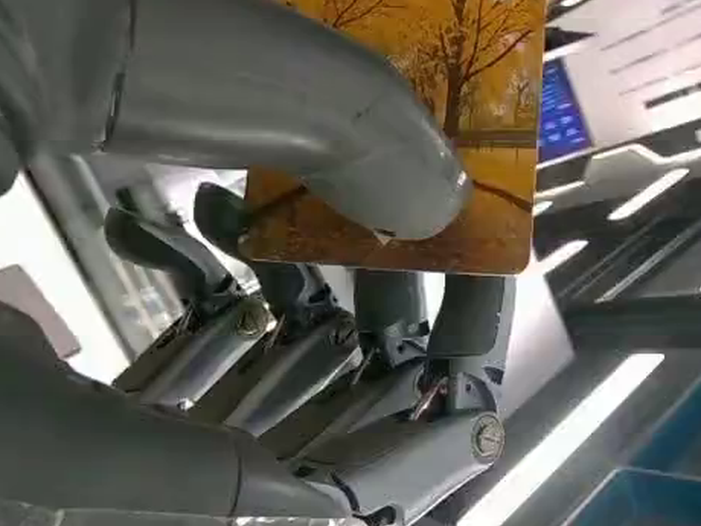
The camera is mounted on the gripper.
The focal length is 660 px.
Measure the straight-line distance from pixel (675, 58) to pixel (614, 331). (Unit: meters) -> 4.14 m
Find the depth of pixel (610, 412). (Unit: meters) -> 3.08 m
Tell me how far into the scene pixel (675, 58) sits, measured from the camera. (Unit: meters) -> 6.91 m
